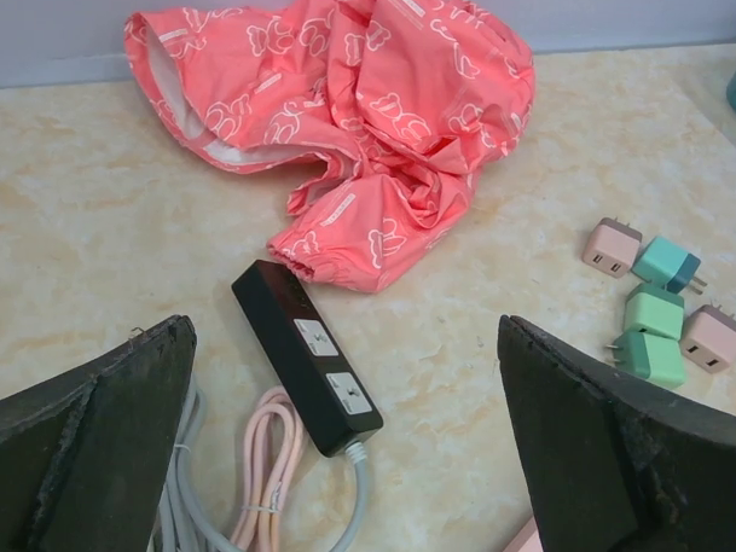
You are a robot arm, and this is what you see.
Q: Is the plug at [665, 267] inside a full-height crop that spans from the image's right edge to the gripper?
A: yes
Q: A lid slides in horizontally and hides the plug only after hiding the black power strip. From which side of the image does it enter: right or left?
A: left
